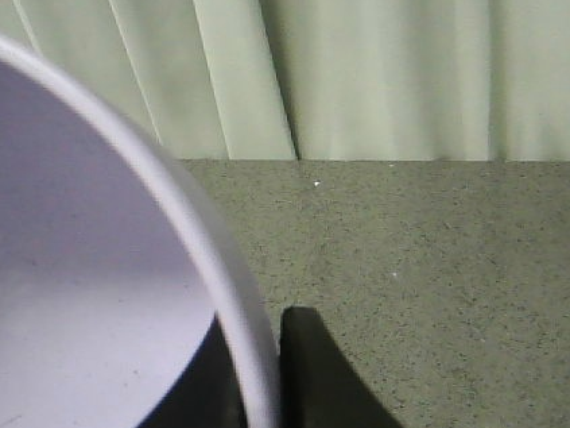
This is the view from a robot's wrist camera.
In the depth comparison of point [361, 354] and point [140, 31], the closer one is point [361, 354].
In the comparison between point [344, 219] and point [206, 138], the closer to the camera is point [344, 219].
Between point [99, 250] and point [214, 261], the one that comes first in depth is point [214, 261].
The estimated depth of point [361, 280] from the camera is 0.648m.
